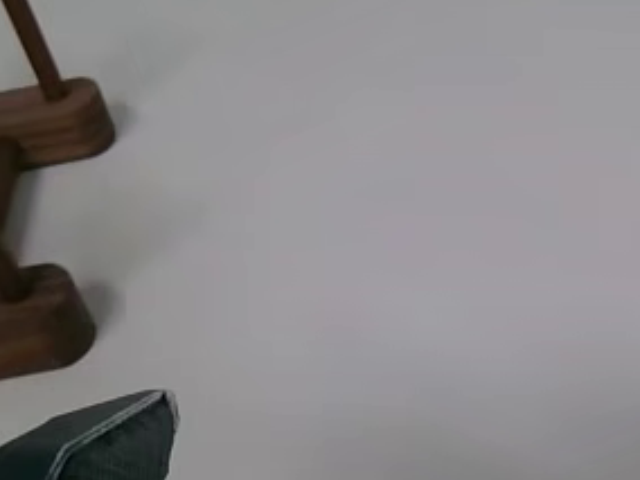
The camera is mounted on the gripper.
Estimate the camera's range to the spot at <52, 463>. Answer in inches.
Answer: Around 2.9 inches
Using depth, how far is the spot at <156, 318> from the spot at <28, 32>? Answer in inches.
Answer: Around 4.6 inches
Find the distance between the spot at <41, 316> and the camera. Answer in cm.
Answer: Around 24.1 centimetres
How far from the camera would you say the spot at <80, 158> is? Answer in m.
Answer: Around 0.327 metres
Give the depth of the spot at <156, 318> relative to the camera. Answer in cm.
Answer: Around 25.6 centimetres
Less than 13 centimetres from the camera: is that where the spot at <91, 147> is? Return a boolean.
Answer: False
